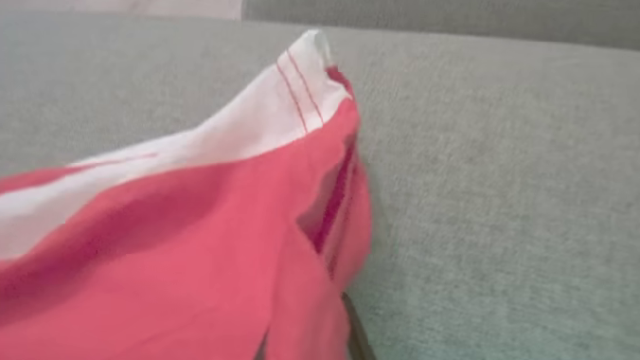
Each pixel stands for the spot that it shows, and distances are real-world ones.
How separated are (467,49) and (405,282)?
12.7 centimetres

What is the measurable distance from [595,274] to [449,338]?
46 millimetres

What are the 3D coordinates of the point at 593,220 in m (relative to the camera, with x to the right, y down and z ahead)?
(0.082, 0.012, 0.141)

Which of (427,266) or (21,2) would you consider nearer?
(427,266)

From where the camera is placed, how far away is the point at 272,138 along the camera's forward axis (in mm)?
157

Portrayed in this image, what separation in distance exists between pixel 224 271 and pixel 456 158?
89mm

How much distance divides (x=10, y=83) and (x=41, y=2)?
1103 mm

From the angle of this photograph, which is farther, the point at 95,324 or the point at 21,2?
the point at 21,2

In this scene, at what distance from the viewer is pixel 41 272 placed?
133mm

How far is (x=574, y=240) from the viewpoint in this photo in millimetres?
136

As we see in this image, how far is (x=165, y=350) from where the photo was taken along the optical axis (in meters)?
0.11

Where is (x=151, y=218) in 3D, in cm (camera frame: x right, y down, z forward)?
(-5.2, 1.2, 14.3)

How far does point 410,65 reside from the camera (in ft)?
0.69

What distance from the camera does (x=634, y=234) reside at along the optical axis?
13.6 centimetres

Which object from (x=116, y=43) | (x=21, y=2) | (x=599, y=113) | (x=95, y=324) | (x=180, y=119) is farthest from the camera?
(x=21, y=2)

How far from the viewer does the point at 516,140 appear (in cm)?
17.0

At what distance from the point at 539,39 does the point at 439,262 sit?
0.829 ft

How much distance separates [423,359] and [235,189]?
0.08m

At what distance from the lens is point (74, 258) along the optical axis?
0.449 ft

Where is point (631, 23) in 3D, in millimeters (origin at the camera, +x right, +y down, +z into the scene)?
(193, -96, 311)

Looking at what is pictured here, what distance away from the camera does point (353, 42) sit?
9.09 inches

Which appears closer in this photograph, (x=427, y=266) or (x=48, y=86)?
(x=427, y=266)

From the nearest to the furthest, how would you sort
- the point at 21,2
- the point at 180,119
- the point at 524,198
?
the point at 524,198 < the point at 180,119 < the point at 21,2
